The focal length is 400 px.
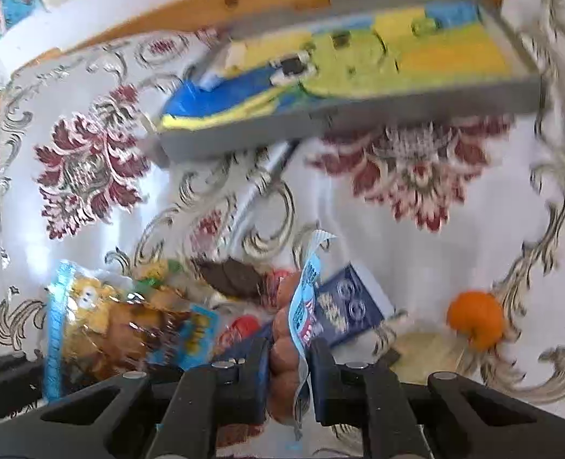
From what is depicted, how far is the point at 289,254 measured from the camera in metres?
0.296

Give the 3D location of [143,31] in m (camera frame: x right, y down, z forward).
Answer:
(-0.215, -0.310, 0.551)

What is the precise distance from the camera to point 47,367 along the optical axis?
0.164m

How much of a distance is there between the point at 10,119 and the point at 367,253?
47.0 cm

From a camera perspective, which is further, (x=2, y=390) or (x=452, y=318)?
(x=452, y=318)

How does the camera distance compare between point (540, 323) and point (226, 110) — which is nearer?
point (540, 323)

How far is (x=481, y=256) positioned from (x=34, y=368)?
0.277 meters

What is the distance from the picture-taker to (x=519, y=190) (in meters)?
0.243

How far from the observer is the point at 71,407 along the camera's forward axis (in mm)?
70

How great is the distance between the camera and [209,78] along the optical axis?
47.7cm

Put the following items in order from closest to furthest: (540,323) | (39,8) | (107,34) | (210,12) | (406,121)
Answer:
(540,323)
(406,121)
(210,12)
(107,34)
(39,8)

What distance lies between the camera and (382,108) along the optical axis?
1.007 feet

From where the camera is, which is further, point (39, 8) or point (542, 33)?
point (39, 8)

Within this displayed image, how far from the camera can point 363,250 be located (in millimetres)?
281

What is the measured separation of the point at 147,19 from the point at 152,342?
538mm

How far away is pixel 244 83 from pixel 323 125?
0.609 feet

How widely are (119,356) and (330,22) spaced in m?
0.482

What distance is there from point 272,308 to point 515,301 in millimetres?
167

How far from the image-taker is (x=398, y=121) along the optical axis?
12.32 inches

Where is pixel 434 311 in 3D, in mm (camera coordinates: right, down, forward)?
(98, 52, 245)

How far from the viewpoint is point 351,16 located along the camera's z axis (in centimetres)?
48.1

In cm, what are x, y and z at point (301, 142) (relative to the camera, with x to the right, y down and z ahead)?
(1.7, -7.8, 35.7)

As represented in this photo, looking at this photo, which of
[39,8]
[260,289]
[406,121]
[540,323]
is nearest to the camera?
[540,323]
